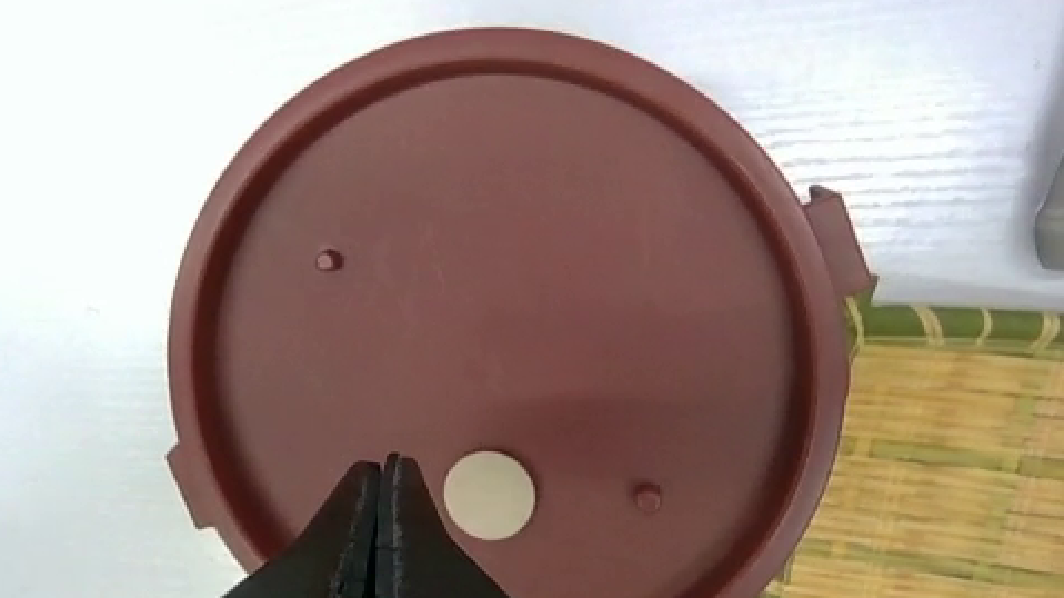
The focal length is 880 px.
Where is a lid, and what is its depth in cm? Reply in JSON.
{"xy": [496, 258], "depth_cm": 19.1}
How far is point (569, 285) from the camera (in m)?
0.189
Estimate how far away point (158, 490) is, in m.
0.321
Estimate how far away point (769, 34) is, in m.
0.253
